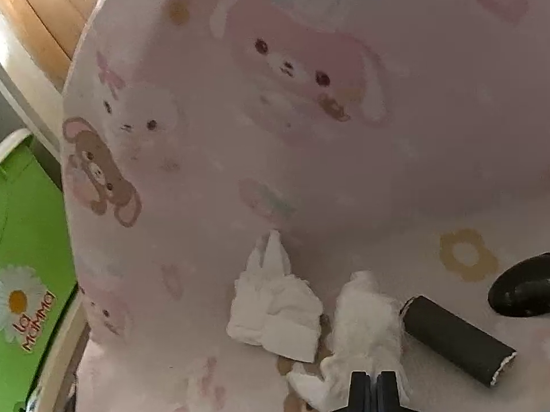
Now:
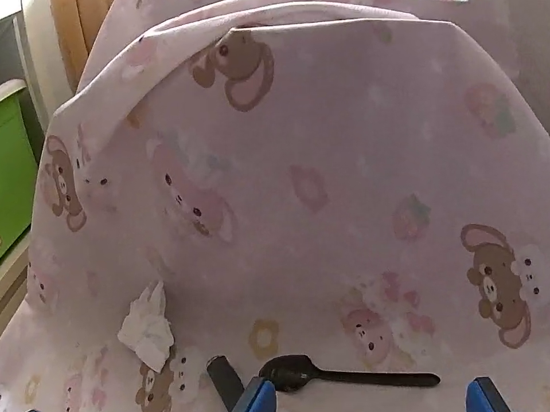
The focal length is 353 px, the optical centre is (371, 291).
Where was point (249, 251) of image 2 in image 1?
[419, 119]
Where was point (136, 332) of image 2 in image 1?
[255, 314]
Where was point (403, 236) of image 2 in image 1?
out of view
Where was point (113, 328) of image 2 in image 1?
[217, 327]
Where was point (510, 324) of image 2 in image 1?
out of view
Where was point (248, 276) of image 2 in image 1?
[420, 165]
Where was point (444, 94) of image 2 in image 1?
out of view
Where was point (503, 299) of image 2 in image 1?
out of view
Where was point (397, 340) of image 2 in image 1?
out of view
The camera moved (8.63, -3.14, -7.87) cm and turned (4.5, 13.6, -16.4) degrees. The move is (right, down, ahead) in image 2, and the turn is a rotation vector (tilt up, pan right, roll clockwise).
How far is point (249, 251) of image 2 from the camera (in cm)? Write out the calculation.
Same point in image 1: (419, 119)
Lens distortion: too large to triangulate
Estimated depth ≈ 22.3 cm
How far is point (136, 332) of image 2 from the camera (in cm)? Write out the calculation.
Same point in image 1: (255, 314)
Lens distortion: too large to triangulate
Estimated depth ≈ 23.8 cm
